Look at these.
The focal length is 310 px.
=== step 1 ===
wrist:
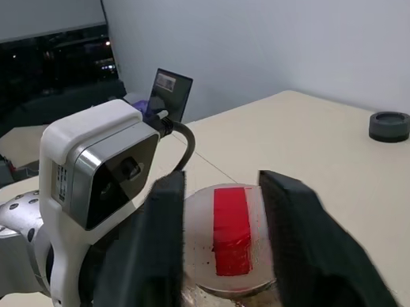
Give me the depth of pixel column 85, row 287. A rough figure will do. approx. 154 millimetres
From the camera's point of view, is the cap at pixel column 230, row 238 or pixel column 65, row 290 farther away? pixel column 65, row 290
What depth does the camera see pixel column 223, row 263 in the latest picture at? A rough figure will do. approx. 108 millimetres
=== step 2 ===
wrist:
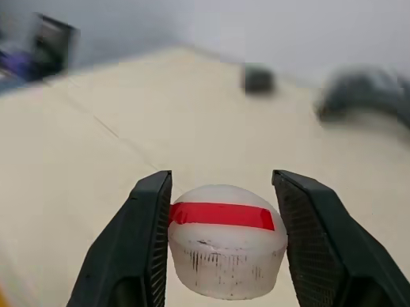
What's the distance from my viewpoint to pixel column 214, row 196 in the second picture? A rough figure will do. approx. 87 millimetres
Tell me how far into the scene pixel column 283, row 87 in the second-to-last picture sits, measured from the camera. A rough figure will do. approx. 890 millimetres
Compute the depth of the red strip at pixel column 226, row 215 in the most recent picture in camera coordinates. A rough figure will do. approx. 81 millimetres
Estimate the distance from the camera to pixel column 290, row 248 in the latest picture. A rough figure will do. approx. 86 millimetres
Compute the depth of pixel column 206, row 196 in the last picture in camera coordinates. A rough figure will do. approx. 88 millimetres
